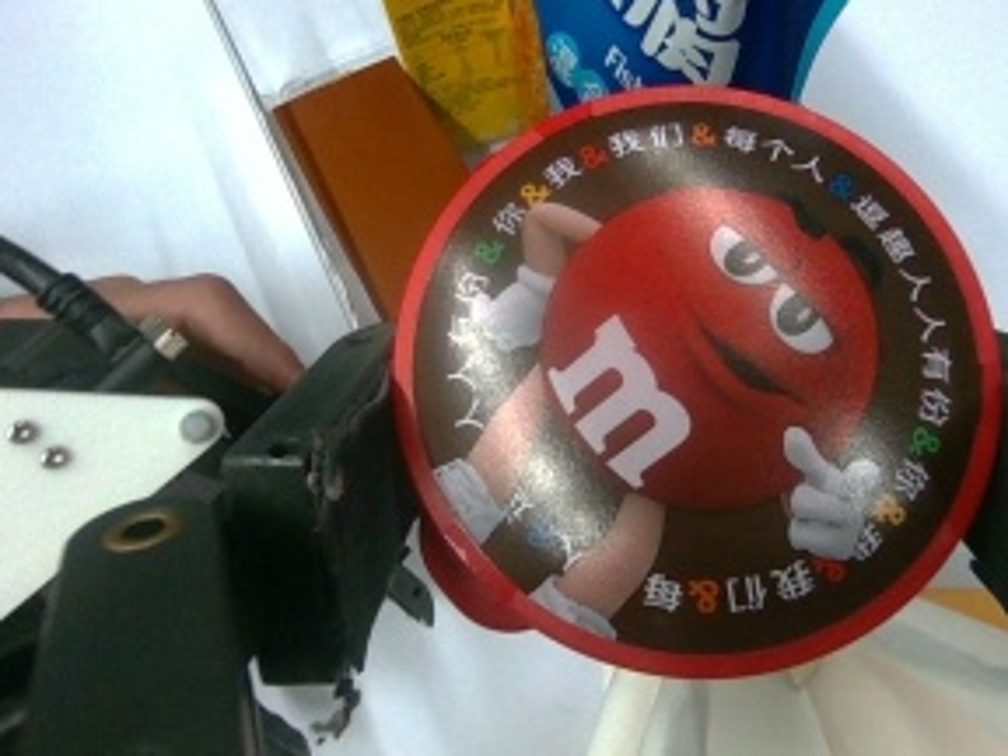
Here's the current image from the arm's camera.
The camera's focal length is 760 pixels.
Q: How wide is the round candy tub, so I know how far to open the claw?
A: Approximately 6.6cm.
